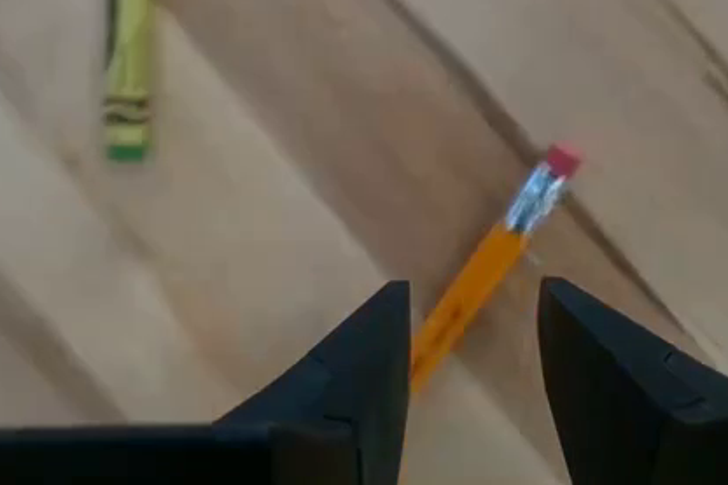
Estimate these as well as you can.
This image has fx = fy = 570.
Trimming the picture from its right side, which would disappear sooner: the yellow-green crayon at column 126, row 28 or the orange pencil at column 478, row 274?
The orange pencil.
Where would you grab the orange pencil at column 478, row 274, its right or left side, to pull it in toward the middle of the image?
Left.
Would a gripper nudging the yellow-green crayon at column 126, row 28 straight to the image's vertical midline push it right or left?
Right.
